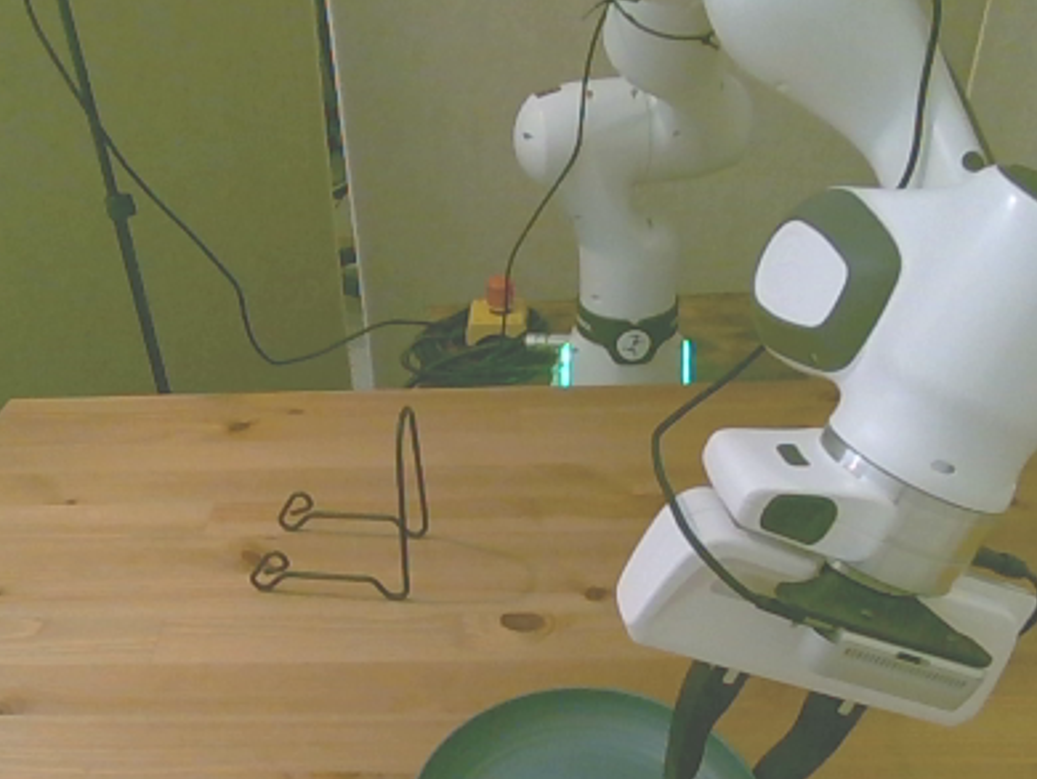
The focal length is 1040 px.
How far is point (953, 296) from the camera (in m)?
0.426
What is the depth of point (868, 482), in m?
0.452
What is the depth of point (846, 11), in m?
0.585
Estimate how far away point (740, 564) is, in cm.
48.3
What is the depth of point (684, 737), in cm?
53.3
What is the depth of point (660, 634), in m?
0.495
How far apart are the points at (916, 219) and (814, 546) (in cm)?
15.1
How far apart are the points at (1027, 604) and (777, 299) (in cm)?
19.6
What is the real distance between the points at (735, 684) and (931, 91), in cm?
35.7
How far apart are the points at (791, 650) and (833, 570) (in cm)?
4.8
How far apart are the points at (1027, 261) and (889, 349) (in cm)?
6.4
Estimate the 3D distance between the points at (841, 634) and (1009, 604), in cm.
8.2
